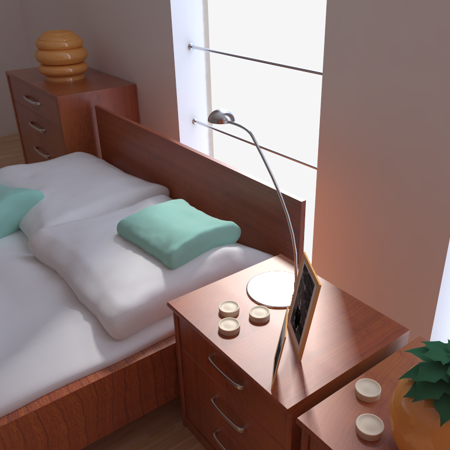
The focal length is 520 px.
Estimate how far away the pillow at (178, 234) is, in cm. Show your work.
Opposite edges: (117, 225), (240, 235)
True span: about 38.8 cm
Apparent span = sqrt((240 - 117)^2 + (235 - 225)^2) = 123 px
Distance = focal length * true span / apparent span = 520 * 38.8 / 123 = 164.0 cm
